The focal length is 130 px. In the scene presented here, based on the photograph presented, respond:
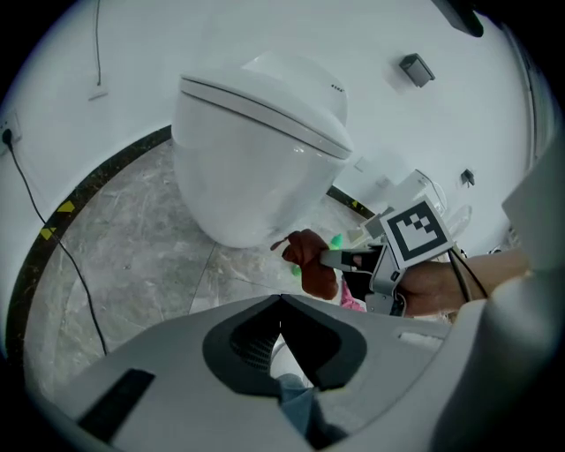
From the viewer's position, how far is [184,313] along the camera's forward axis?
10.79 inches

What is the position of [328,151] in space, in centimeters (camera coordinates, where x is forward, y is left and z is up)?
(14.3, -5.7, 9.1)

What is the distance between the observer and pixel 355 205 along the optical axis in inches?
42.58

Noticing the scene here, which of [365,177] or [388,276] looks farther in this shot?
[365,177]

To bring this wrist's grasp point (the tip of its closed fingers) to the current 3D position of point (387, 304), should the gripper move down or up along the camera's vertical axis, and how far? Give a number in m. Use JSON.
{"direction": "down", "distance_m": 0.041}

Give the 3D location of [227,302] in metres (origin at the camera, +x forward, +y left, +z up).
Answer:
(0.347, 0.160, -0.224)

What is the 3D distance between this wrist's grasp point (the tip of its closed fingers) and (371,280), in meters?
0.102

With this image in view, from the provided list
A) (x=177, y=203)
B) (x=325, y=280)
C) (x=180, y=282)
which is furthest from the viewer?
(x=177, y=203)

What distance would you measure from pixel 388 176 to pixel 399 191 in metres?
0.192

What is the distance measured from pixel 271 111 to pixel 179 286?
0.446 metres

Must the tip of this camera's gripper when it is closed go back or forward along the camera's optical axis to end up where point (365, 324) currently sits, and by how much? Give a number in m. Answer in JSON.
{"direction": "back", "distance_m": 0.054}

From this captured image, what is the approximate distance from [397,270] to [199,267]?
0.460 meters

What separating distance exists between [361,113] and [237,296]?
1.084m

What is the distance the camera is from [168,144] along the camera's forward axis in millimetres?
581

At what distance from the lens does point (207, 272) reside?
1.209ft

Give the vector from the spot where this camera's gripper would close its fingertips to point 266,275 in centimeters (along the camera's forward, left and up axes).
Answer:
(34.1, 6.2, -12.0)

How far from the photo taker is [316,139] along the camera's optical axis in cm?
12.3

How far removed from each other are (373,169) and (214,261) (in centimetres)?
111.5

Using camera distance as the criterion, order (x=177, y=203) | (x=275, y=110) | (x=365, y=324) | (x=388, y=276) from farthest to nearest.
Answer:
1. (x=177, y=203)
2. (x=388, y=276)
3. (x=275, y=110)
4. (x=365, y=324)

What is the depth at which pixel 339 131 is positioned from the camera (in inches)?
6.53

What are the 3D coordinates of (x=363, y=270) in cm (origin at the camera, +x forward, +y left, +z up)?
(16.0, -11.1, -6.0)

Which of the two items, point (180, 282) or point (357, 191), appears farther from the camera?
point (357, 191)

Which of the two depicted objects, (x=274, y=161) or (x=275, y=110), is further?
(x=274, y=161)

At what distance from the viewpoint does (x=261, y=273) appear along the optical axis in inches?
17.67

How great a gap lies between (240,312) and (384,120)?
1076 millimetres

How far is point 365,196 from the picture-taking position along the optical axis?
0.996 metres

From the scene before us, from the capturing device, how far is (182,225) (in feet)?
1.325
